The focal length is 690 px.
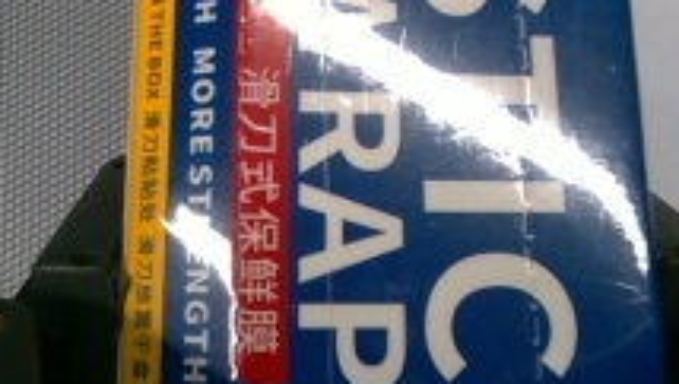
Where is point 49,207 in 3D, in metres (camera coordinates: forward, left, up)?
(0.263, 0.114, -0.006)

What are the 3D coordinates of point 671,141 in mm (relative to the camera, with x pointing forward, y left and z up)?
(254, -118, 19)

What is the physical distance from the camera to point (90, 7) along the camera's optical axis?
10.76 inches

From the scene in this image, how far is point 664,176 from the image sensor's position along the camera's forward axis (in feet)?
0.828

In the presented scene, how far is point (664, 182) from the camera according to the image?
252 mm

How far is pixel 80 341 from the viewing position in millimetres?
73

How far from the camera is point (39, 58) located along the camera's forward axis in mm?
271

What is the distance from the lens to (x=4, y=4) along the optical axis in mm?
276

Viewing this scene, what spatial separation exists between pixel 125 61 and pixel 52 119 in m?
0.037

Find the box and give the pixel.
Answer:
(417, 157)

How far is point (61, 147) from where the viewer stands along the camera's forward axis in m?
0.266

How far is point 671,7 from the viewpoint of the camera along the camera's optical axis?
260mm
